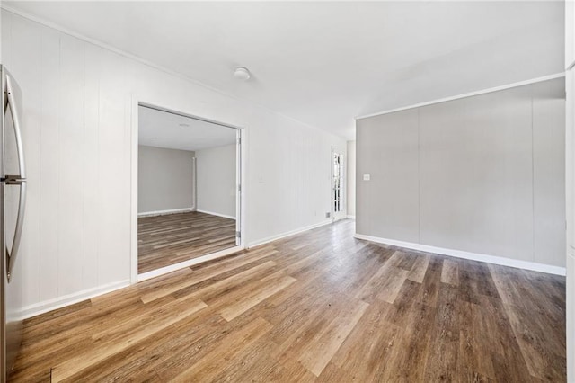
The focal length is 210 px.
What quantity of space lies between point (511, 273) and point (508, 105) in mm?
2314

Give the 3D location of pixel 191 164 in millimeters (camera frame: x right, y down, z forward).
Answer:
(-3865, -1071, 8297)

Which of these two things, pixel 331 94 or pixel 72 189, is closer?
pixel 72 189

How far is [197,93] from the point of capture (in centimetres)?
286

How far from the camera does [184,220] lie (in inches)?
245

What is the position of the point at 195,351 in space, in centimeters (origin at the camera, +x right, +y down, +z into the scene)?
(-64, 112, 144)

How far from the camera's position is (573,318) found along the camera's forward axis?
96cm

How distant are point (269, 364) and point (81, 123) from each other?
2.70 m

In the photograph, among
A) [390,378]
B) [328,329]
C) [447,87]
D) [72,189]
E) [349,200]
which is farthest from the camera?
[349,200]

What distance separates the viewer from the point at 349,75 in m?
2.72

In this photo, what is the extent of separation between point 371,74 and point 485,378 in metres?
3.01

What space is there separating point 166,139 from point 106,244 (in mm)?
4999

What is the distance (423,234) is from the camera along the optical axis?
3.60 metres

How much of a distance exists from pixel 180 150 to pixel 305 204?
5.81 metres

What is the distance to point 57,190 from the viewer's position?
1899mm

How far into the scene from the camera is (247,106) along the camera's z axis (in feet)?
11.7

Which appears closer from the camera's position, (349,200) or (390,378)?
(390,378)

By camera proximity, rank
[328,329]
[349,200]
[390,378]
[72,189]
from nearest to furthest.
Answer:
[390,378], [328,329], [72,189], [349,200]

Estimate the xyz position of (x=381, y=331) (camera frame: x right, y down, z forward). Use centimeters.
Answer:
(75, 112, 164)

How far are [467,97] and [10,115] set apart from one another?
16.3ft

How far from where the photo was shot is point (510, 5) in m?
1.66

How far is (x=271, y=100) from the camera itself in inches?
139

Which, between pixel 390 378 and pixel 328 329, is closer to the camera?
pixel 390 378
